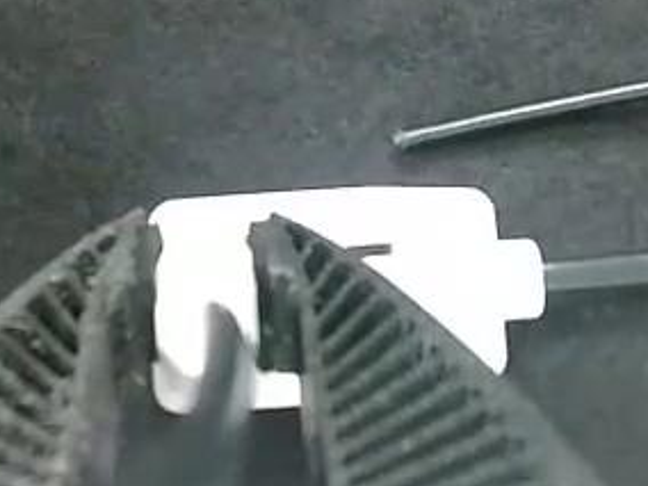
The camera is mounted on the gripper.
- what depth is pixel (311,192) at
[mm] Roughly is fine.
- 163mm
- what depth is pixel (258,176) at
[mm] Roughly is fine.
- 163mm
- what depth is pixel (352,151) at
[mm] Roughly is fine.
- 165mm
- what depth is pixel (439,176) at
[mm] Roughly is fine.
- 165mm
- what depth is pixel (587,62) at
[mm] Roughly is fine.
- 169mm
